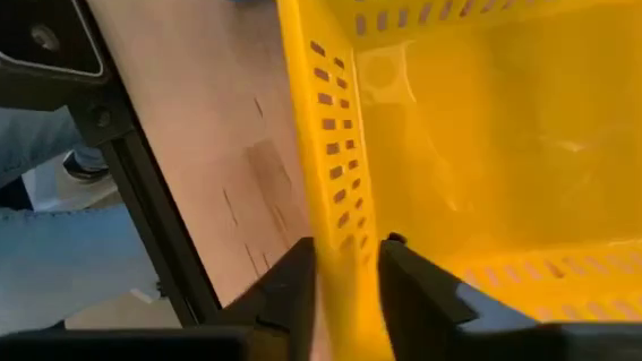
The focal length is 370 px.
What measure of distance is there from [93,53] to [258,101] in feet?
0.21

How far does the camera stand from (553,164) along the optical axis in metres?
0.14

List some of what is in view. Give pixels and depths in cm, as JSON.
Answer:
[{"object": "yellow basket", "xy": [490, 154], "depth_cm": 13.9}]

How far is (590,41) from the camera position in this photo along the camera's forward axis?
13.1 cm

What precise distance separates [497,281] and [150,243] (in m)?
0.14

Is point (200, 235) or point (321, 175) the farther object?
point (200, 235)

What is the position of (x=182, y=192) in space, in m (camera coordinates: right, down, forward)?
(-0.060, 0.005, 0.157)

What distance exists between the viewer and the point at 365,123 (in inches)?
5.61

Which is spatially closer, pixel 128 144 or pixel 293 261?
pixel 293 261

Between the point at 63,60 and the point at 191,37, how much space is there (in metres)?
0.05

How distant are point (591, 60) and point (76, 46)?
18.6cm

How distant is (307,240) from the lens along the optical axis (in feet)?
0.33

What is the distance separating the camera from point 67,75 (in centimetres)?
12.4

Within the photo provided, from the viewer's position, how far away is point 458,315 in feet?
0.20

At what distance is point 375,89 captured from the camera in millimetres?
141

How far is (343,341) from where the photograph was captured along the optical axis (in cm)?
9.4

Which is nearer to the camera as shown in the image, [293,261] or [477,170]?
[293,261]

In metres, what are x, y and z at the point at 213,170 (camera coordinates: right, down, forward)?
(-0.045, -0.004, 0.154)
